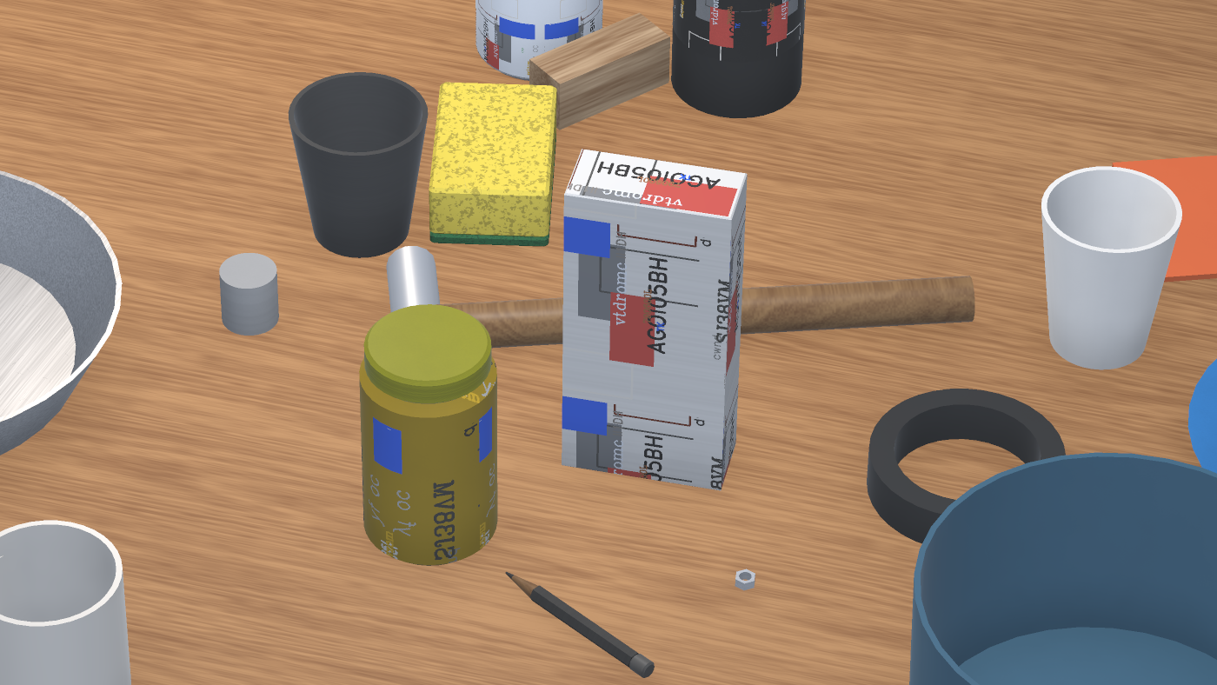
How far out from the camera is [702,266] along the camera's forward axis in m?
2.229

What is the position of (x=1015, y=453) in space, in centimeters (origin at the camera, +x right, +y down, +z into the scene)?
(21.4, 5.8, 234.5)

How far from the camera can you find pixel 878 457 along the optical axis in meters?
2.307

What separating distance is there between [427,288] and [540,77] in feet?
0.654

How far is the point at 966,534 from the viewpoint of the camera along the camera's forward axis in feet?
7.093

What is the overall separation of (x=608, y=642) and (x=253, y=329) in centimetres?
31.2

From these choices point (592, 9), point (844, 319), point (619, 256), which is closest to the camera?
point (619, 256)

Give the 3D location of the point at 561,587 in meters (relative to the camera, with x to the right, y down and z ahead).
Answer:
(-0.024, 0.124, 2.263)

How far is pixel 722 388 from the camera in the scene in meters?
2.276

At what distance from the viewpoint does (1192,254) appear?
247.3 cm

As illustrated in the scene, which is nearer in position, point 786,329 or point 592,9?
point 786,329

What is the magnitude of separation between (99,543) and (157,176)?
0.407 meters

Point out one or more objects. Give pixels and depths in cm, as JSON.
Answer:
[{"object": "box", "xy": [652, 318], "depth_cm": 225.7}]

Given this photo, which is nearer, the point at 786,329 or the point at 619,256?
the point at 619,256

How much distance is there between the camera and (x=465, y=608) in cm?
225.0

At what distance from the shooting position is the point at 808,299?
2.406 m

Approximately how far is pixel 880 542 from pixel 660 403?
133mm

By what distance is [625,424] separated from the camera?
7.567 feet
